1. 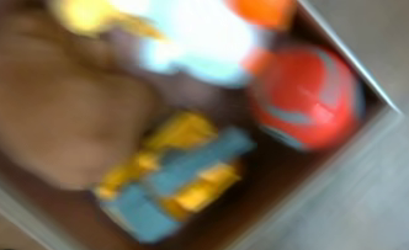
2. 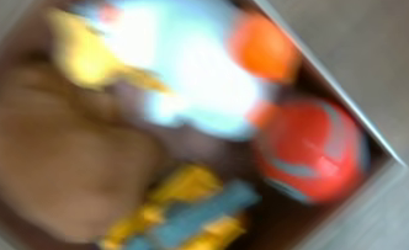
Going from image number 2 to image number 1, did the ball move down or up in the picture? up
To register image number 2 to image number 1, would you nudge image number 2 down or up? up
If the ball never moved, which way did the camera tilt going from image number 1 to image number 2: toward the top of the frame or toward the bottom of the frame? toward the top of the frame
